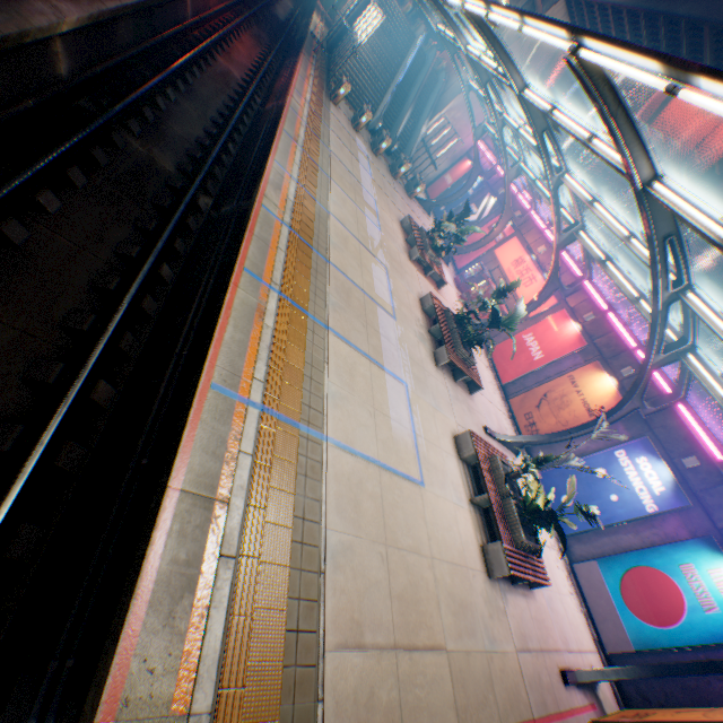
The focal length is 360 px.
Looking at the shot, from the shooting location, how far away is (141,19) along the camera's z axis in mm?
10461

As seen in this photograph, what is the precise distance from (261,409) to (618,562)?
1399cm

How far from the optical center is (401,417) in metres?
9.45

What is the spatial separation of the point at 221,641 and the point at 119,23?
45.2 feet

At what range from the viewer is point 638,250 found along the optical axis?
10.4m

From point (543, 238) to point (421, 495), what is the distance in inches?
780

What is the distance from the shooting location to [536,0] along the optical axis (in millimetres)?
26812

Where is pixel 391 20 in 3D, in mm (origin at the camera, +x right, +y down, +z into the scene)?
(2390, -27191, 28859)

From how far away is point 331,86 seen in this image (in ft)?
78.9

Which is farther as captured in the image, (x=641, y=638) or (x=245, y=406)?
(x=641, y=638)

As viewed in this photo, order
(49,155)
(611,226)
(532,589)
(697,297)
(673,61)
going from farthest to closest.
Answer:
(611,226)
(532,589)
(697,297)
(49,155)
(673,61)

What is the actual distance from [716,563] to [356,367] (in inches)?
502

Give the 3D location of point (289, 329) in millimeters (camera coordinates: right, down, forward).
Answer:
(-1511, -678, 7613)

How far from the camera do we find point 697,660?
379 inches

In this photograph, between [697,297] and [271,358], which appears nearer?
[271,358]

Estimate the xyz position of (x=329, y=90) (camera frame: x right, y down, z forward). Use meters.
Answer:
(-2.07, -17.40, 23.25)

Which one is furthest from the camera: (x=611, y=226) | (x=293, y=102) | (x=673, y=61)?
(x=293, y=102)

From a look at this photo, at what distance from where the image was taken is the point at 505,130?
32062 mm

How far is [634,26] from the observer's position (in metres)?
21.3

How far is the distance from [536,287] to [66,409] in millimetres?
21381

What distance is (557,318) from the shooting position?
18.7 metres

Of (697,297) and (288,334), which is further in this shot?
(697,297)

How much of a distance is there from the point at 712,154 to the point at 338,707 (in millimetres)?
27111
